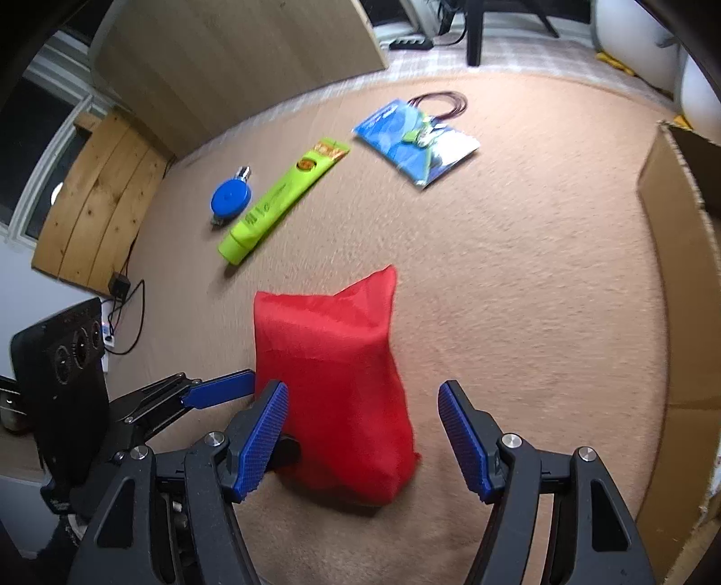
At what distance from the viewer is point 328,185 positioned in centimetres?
22.3

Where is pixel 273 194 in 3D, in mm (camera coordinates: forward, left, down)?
(235, 83, -110)

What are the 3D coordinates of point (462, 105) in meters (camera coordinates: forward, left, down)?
(0.185, -0.089, -0.183)

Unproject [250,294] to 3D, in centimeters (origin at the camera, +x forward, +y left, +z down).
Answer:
(23.0, 9.8, -1.6)

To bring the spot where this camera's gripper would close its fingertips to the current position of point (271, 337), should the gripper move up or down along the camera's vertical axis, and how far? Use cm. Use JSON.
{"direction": "up", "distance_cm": 2.3}

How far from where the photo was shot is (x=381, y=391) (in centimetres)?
11.9

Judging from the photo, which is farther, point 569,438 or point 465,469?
point 569,438

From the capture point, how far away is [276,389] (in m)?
0.106

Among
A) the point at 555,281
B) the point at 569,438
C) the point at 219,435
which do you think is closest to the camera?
the point at 219,435

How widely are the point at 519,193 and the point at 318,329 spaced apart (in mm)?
151

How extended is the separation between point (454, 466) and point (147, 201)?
2.617 ft

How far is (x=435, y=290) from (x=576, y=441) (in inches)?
4.80

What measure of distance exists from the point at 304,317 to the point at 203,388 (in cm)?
10.1

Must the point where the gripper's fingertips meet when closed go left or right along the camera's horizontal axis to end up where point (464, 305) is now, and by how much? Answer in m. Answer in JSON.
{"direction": "right", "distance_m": 0.057}

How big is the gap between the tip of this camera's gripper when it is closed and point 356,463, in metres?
0.036

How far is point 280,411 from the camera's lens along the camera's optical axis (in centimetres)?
10.6

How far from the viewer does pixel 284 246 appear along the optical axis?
0.741ft

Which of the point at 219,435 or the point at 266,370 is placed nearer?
the point at 219,435

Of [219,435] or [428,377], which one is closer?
[219,435]

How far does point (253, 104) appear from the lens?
0.340 metres

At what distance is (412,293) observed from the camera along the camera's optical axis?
0.546ft

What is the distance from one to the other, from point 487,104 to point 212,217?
0.315 meters

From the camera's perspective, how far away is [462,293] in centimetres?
15.3

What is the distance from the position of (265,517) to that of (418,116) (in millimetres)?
357

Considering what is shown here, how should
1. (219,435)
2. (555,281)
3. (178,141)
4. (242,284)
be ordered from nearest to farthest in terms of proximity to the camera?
(219,435) → (555,281) → (242,284) → (178,141)

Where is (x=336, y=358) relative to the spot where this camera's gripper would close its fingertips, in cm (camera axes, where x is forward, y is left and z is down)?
(-0.9, 1.2, -1.6)

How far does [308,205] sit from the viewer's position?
227 millimetres
